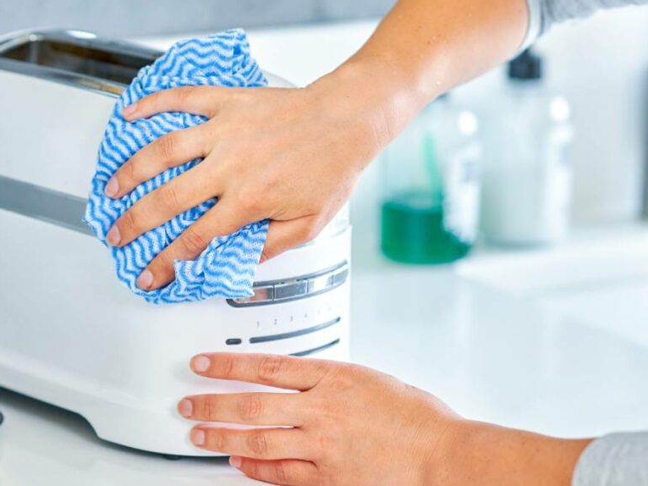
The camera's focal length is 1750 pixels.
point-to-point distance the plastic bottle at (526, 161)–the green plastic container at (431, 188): 0.1 m
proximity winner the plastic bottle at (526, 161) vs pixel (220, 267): Pixel (220, 267)
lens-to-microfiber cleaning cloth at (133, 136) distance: 1.1 m
